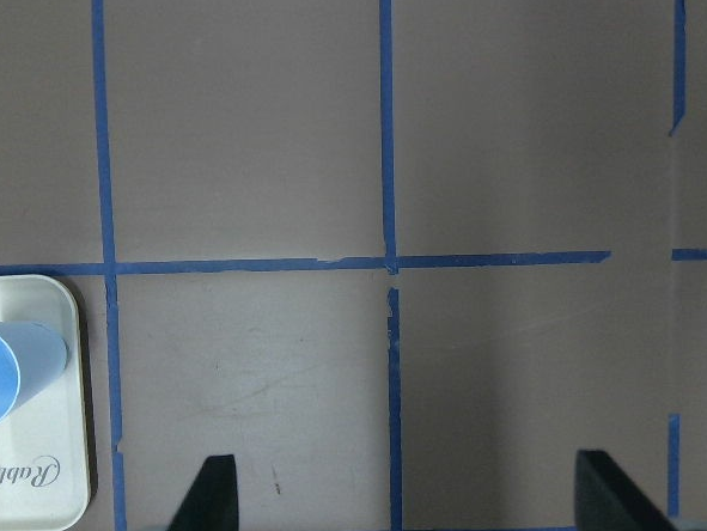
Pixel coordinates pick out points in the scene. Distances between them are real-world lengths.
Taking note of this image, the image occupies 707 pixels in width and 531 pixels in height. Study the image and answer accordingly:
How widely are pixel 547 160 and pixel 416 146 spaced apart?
11.0 cm

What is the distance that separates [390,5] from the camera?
18.11 inches

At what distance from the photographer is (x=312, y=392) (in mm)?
479

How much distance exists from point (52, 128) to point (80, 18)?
95mm

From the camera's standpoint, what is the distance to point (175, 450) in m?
0.484

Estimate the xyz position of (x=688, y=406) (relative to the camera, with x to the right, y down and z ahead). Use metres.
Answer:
(0.289, 0.121, 0.474)

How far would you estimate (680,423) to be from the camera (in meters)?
0.475

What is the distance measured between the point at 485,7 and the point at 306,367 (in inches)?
13.29

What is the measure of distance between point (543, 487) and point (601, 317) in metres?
0.156

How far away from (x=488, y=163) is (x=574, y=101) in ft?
0.289

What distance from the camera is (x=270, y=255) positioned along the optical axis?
1.554 ft

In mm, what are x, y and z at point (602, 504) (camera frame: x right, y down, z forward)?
(58, 56, 128)

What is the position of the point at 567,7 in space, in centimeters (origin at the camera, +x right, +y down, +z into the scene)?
(17.8, -21.4, 45.8)

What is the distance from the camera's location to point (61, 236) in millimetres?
475

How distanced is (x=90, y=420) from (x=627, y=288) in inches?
18.73

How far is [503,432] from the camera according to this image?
478 mm

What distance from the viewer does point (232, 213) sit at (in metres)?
0.472

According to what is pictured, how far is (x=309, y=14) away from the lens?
0.462m
